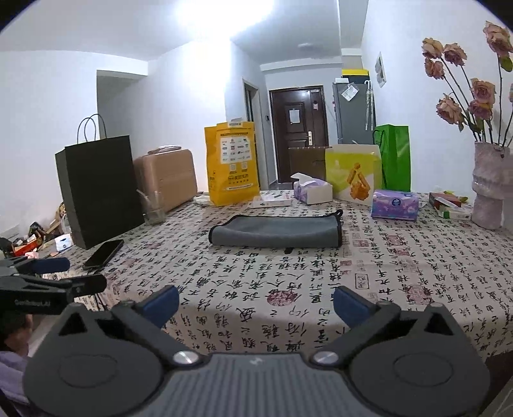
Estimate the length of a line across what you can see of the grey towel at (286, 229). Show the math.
Physical size ≈ 28.8 cm
Edge pixels: (210, 231), (341, 228)
Size in the image = √((341 − 210)² + (231 − 228)²) = 131 px
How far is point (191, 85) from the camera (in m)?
2.86
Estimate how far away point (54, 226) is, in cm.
169.8
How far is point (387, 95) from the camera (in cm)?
188.7
